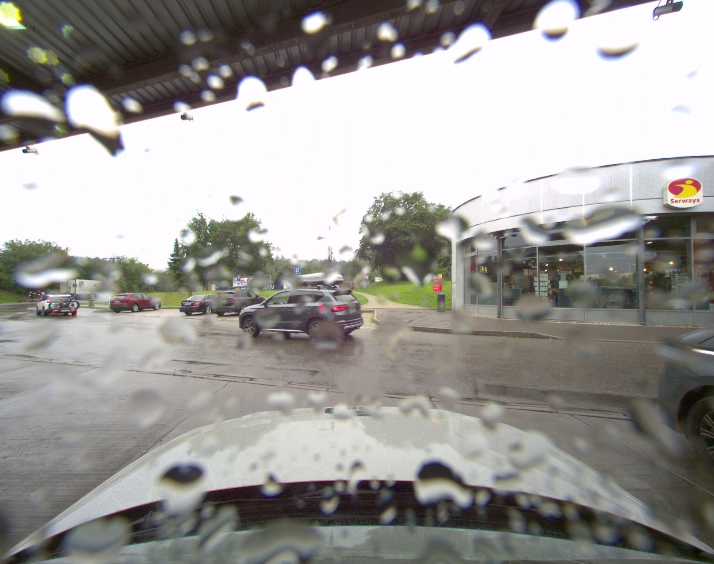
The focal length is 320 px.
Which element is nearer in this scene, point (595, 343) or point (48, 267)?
point (595, 343)

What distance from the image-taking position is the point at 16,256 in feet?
171

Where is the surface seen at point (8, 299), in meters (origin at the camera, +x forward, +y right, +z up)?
(48.86, -54.94, -2.74)

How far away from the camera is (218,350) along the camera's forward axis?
8.19m

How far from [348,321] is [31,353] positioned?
8039 mm

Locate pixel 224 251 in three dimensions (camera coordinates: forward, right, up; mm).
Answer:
(50890, -21298, 4797)

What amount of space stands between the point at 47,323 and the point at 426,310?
1023 inches

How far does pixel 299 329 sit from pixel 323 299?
1217 millimetres

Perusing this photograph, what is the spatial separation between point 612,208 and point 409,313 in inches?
352

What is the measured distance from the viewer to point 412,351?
7.94 m

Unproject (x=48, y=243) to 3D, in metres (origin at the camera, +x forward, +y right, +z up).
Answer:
(57.50, -56.92, 7.06)

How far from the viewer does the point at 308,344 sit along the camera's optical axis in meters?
9.00

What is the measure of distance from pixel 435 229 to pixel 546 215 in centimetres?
3280

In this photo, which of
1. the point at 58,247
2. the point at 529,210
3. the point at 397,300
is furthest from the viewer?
the point at 58,247

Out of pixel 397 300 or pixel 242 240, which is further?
pixel 242 240

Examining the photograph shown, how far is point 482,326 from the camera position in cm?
1099

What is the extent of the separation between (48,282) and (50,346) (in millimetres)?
68023

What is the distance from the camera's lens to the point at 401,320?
43.6 feet

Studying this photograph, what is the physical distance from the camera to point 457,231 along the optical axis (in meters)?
16.8

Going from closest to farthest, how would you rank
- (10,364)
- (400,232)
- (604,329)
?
1. (10,364)
2. (604,329)
3. (400,232)

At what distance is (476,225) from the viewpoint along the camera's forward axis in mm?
14915

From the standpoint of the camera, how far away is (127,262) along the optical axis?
226 feet
